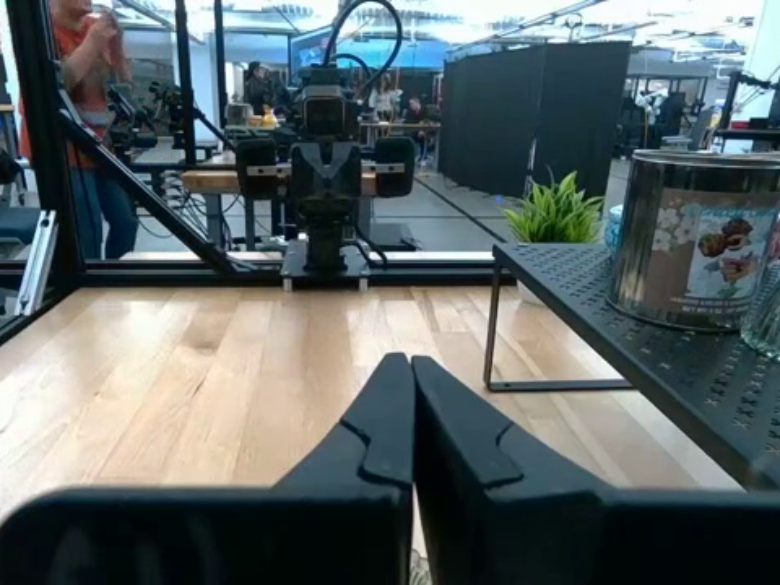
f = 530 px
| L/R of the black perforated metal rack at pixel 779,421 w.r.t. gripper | right |
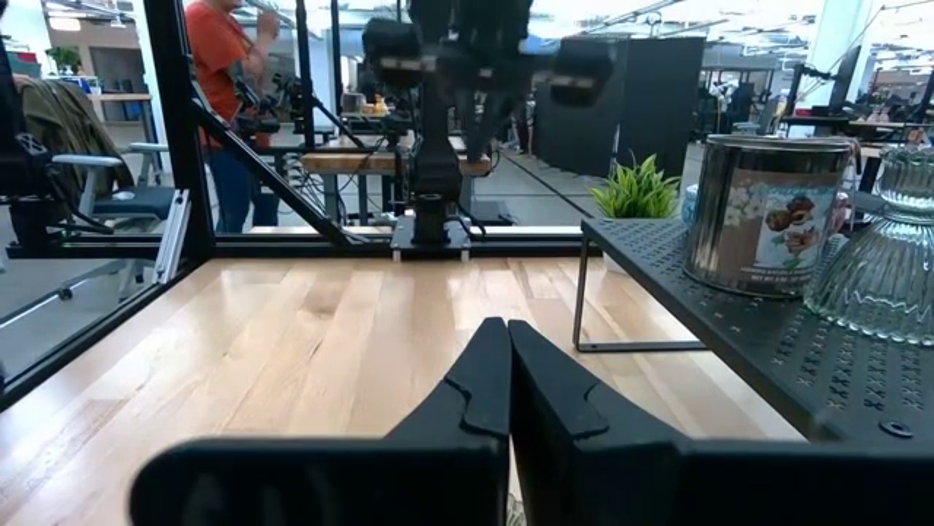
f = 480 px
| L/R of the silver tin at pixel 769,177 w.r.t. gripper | right |
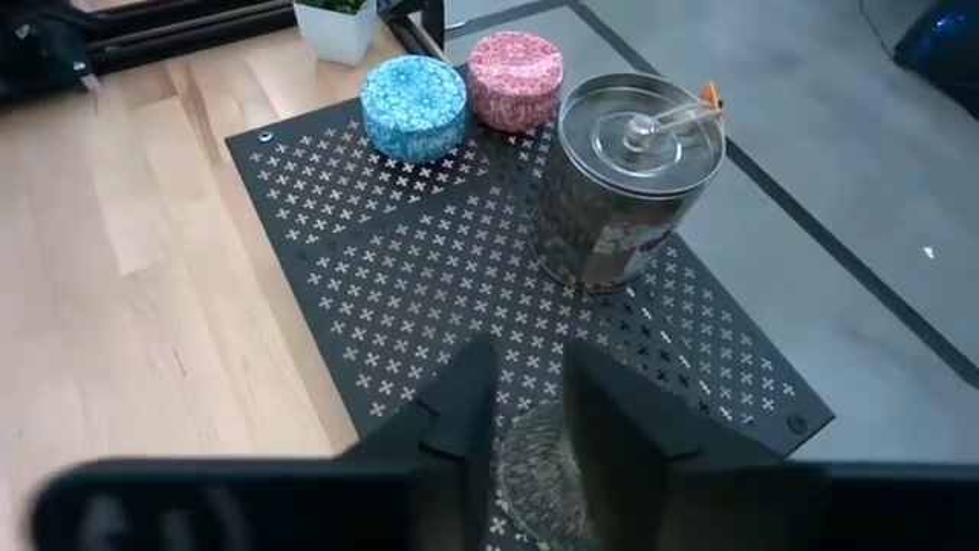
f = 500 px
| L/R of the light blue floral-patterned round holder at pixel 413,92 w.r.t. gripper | left |
